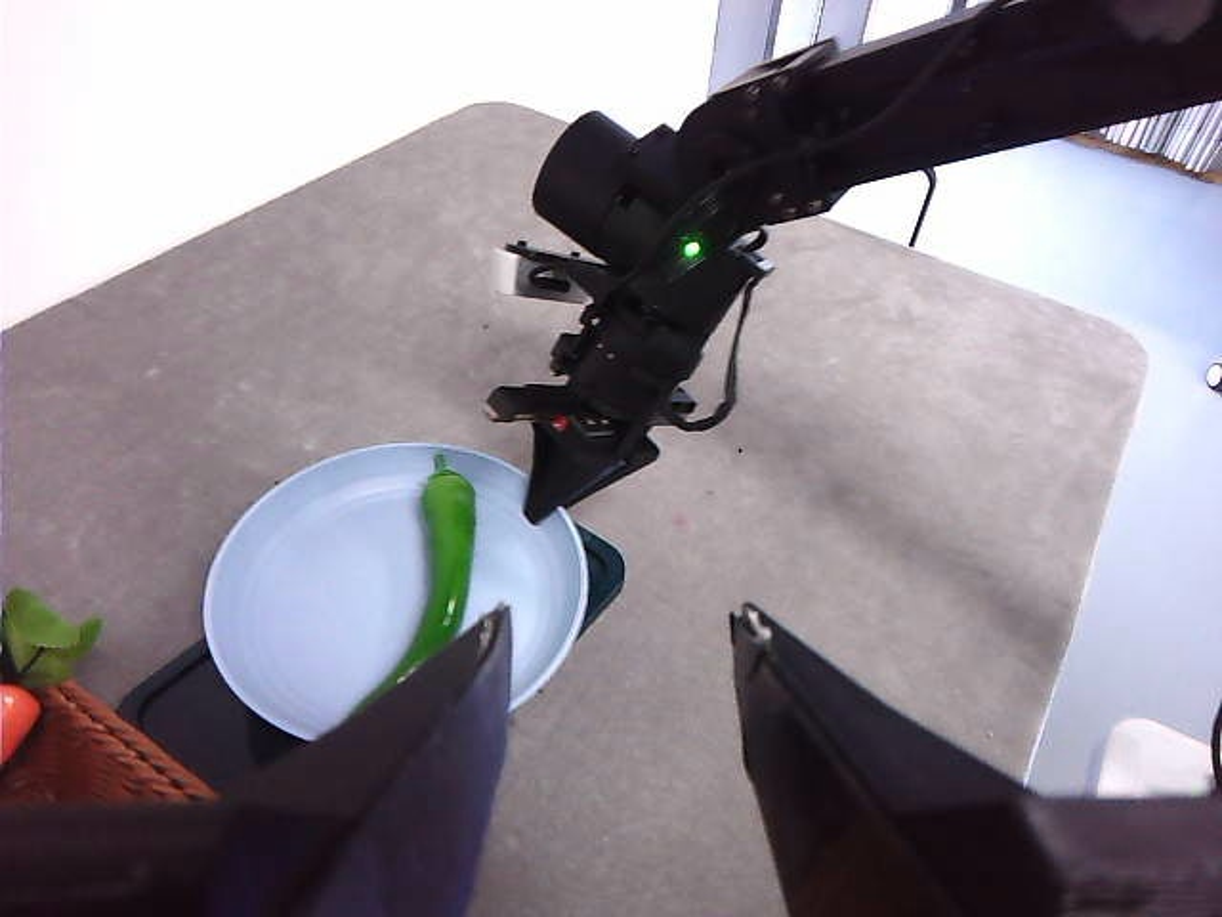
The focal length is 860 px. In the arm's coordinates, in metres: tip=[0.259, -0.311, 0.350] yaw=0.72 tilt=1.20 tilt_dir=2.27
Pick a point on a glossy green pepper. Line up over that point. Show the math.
Glossy green pepper: at (442, 566)
Where the gripper would land: below the picture
Error right in the picture: about -0.093 m
Error up in the picture: about 0.260 m
Picture right, in the arm's axes = (cos(yaw), sin(yaw)) = (cos(0.72), sin(0.72)) = (0.752, 0.659)
Picture up, in the arm's axes = (-sin(yaw), cos(yaw)) = (-0.659, 0.752)
Move = error right * picture right + error up * picture up = -0.093 * (0.752, 0.659) + 0.260 * (-0.659, 0.752) = (-0.241, 0.134) m
New position = tip + move = (0.259, -0.311) + (-0.241, 0.134) = (0.018, -0.177) m
Length of the move = sqrt((-0.241)^2 + 0.134^2) = 0.276 m
Lined up to begin with (within 0.02 m)? 0.276 >= 0.02, so no
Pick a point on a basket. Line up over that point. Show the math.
Basket: at (86, 755)
Where the gripper would land: below the picture
Error right in the picture: about -0.234 m
Error up in the picture: about 0.128 m
Picture right, in the arm's axes = (cos(yaw), sin(yaw)) = (cos(0.72), sin(0.72)) = (0.752, 0.659)
Picture up, in the arm's axes = (-sin(yaw), cos(yaw)) = (-0.659, 0.752)
Move = error right * picture right + error up * picture up = -0.234 * (0.752, 0.659) + 0.128 * (-0.659, 0.752) = (-0.260, -0.058) m
New position = tip + move = (0.259, -0.311) + (-0.260, -0.058) = (-0.001, -0.369) m
Length of the move = sqrt((-0.260)^2 + (-0.058)^2) = 0.266 m
Lined up to begin with (within 0.02 m)? 0.266 >= 0.02, so no
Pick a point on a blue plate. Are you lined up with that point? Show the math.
Blue plate: at (308, 575)
Where the gripper would land: below the picture
Error right in the picture: about -0.172 m
Error up in the picture: about 0.257 m
Picture right, in the arm's axes = (cos(yaw), sin(yaw)) = (cos(0.72), sin(0.72)) = (0.752, 0.659)
Picture up, in the arm's axes = (-sin(yaw), cos(yaw)) = (-0.659, 0.752)
Move = error right * picture right + error up * picture up = -0.172 * (0.752, 0.659) + 0.257 * (-0.659, 0.752) = (-0.299, 0.080) m
New position = tip + move = (0.259, -0.311) + (-0.299, 0.080) = (-0.040, -0.231) m
Length of the move = sqrt((-0.299)^2 + 0.080^2) = 0.310 m
Lined up (within 0.02 m)? 0.310 >= 0.02, so no
